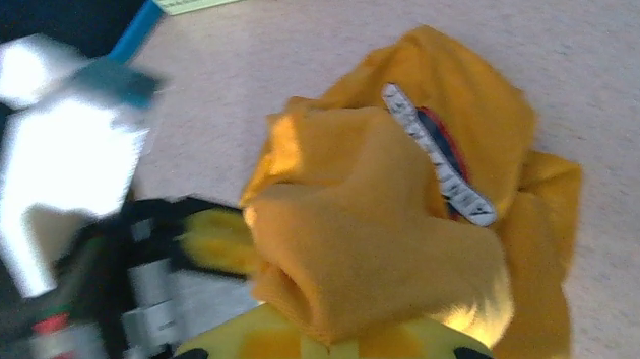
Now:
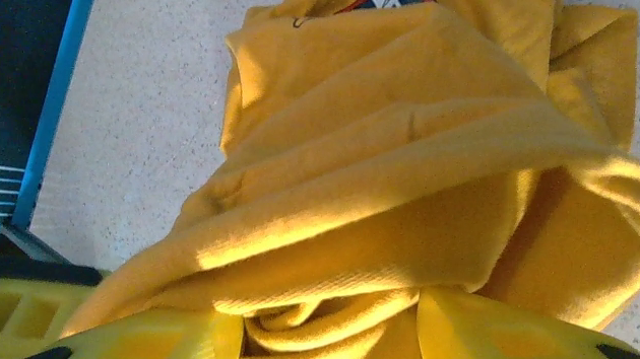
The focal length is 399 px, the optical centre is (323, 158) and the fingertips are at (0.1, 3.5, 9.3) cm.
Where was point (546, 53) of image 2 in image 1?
[516, 181]
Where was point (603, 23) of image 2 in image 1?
[560, 170]
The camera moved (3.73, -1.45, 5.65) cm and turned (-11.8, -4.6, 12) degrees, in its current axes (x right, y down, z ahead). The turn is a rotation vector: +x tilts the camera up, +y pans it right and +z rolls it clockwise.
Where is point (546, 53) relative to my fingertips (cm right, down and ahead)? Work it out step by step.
Same point in image 1: (516, 181)
Lens distortion: small
Without the rotation = (516, 181) rotated by (11.8, 4.6, -12) degrees = (553, 51)
Shift in x = 553 - 546 = 7 px, too small to triangulate
Estimated depth ≈ 20.2 cm
Right of the camera = (x - centre x) * depth / focal length = (546 - 323) * 20.2 / 399 = 11.3 cm
Down from the camera = (y - centre y) * depth / focal length = (53 - 158) * 20.2 / 399 = -5.3 cm
From the fingertips = (right, down, depth) - fingertips = (11.3, -5.3, 20.2) - (0.1, 3.5, 9.3) = (11.2, -8.8, 10.9) cm
Between the fingers? no
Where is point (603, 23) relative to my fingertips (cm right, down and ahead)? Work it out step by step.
Same point in image 1: (560, 170)
Lens distortion: small
Without the rotation = (560, 170) rotated by (11.8, 4.6, -12) degrees = (601, 28)
Shift in y = 28 - 23 = 5 px, too small to triangulate
Estimated depth ≈ 21.7 cm
Right of the camera ≈ 15.5 cm
Down from the camera ≈ -7.4 cm
From the fingertips = (right, down, depth) - fingertips = (15.5, -7.4, 21.7) - (0.1, 3.5, 9.3) = (15.4, -10.9, 12.4) cm
Between the fingers? no
